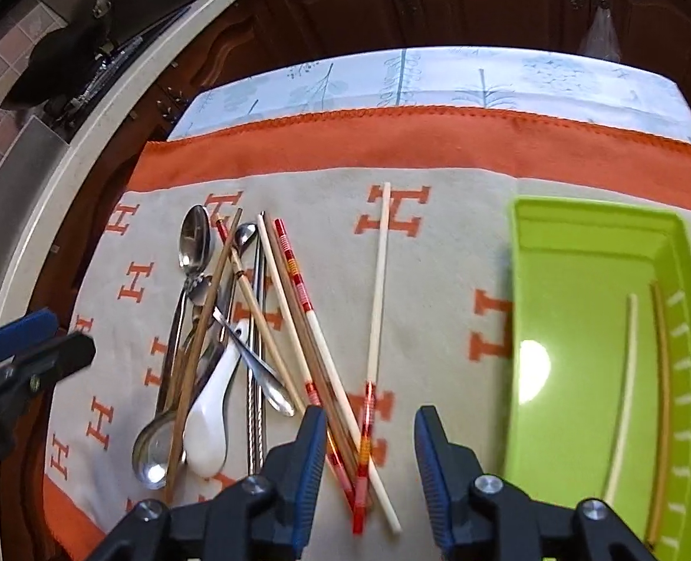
Measured in 3D, the distance from the surface at <435, 125> to the surface at <363, 545> is 31.7 cm.
By my estimate, the surface at <435, 125> is 28.3 cm from the camera.
Comparing the surface at <242, 392> with the surface at <532, 227>, the object at greater depth is the surface at <242, 392>.
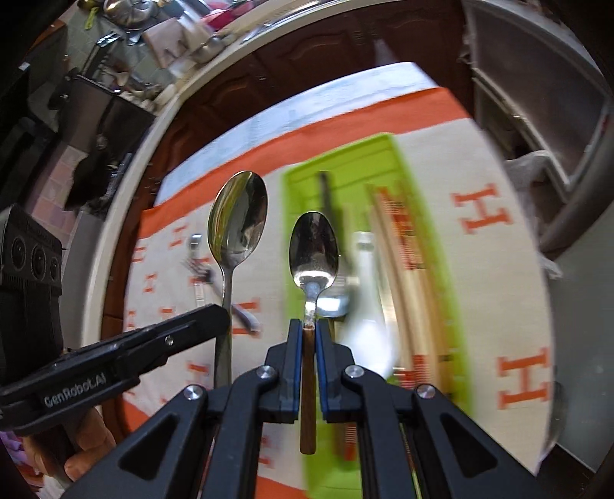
Measured in 3D, the distance from the surface at <438, 131> to the surface at <191, 380> is 43.4 cm.
By my estimate, the surface at <438, 131> is 20.5 cm from the camera.
Comparing the surface at <255, 75> with the surface at <184, 297>, the object at greater depth is the surface at <255, 75>.
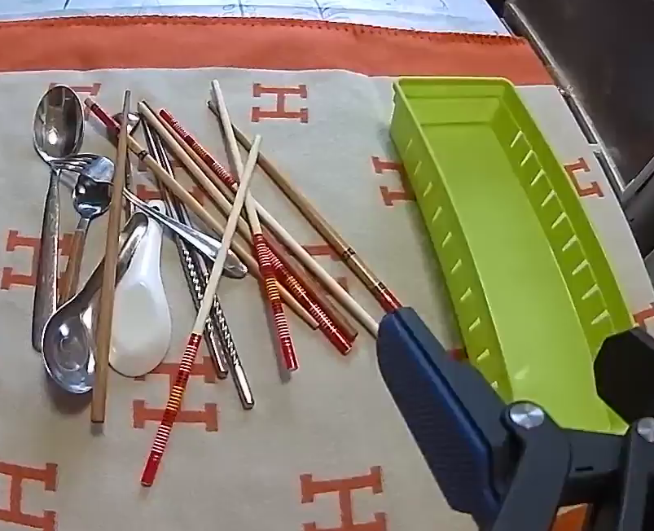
Measured in 3D, the distance from the surface at <296, 390> to the surface at <379, 511> is 8.7 cm.
By my estimate, the surface at <175, 383> is 26.5 cm from the camera.
Comparing the surface at <392, 345> with the surface at <30, 293>, the object at greater depth is the surface at <30, 293>.
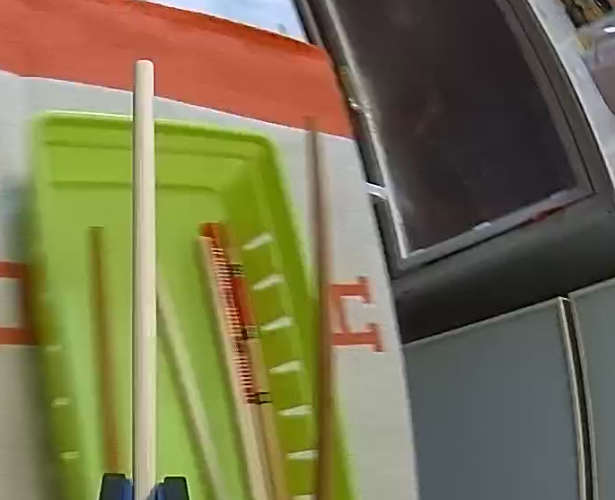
Measured in 3D, the distance from the surface at <338, 494> to the surface at <175, 73> is 23.9 cm.
By my estimate, the surface at <357, 291> is 32.3 cm from the camera.
Comparing the surface at <14, 160> with the surface at <54, 413>, the object at greater depth is the surface at <14, 160>.
